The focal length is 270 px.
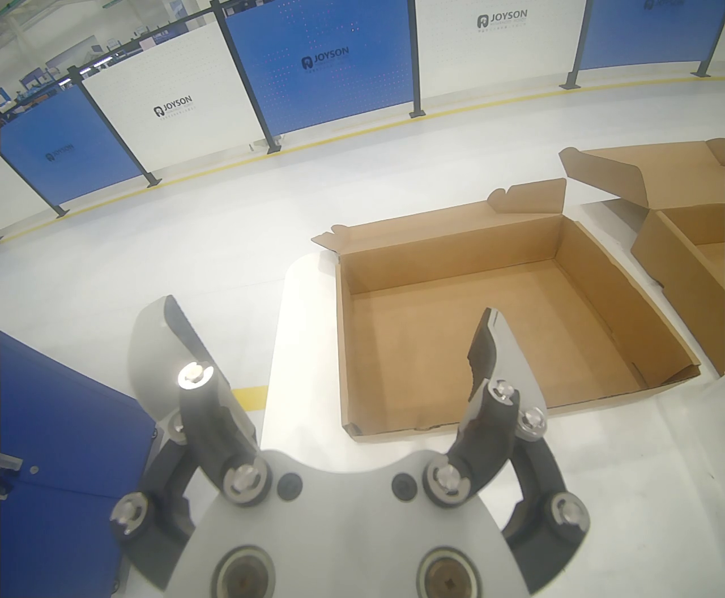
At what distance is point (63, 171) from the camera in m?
2.753

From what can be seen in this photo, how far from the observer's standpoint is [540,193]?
15.65 inches

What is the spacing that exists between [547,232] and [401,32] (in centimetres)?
269.3

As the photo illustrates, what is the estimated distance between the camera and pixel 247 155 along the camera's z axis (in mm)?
2905

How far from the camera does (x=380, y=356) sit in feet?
1.122

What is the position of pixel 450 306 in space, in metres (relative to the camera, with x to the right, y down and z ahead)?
(0.136, 0.010, 0.369)

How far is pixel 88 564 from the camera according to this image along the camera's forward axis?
729 mm

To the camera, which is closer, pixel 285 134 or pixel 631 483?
pixel 631 483

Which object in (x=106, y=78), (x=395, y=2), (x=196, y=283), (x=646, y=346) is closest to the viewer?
(x=646, y=346)

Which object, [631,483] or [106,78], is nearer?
[631,483]

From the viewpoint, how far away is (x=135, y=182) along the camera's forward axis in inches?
118.48

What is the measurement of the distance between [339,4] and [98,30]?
7.249 feet

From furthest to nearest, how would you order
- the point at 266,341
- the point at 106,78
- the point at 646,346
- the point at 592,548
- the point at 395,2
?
the point at 106,78 > the point at 395,2 > the point at 266,341 > the point at 646,346 > the point at 592,548

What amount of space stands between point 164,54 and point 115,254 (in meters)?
1.751

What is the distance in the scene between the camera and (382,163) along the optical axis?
2.171m

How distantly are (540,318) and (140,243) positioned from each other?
2.735 meters

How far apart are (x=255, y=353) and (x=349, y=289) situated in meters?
1.028

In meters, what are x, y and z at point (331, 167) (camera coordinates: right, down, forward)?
(-0.168, -1.128, 2.311)

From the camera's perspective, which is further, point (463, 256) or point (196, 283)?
point (196, 283)

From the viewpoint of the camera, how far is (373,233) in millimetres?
588

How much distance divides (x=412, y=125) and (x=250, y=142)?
1664mm

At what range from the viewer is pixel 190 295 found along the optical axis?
1629 mm

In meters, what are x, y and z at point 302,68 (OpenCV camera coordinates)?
(-0.423, -2.003, 2.273)
